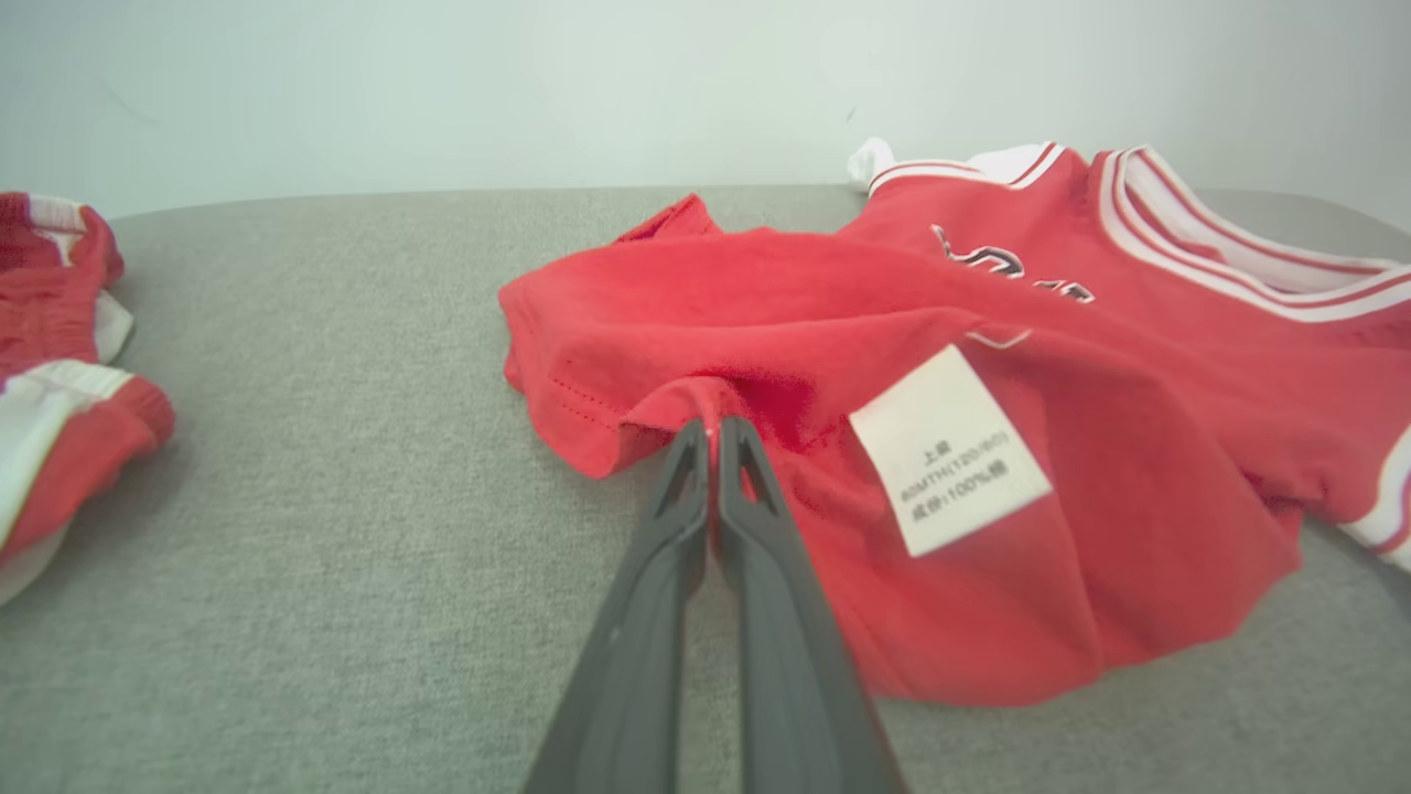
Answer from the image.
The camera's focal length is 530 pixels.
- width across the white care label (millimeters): 26
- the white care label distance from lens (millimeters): 101
